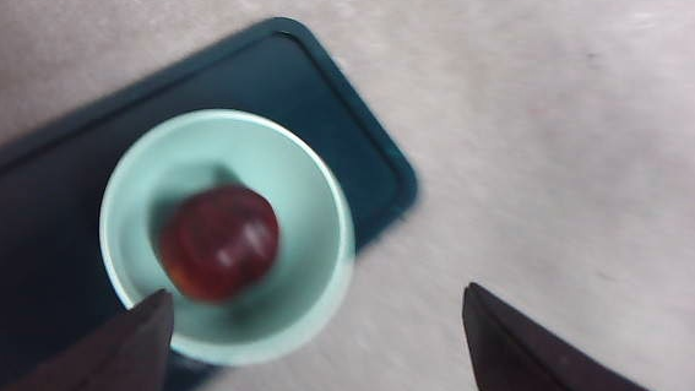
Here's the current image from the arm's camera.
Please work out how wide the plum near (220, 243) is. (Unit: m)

0.064 metres

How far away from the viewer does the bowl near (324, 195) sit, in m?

0.305 metres

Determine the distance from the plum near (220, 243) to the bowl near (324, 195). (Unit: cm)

6.2 centimetres

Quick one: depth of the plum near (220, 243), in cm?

28.6 centimetres

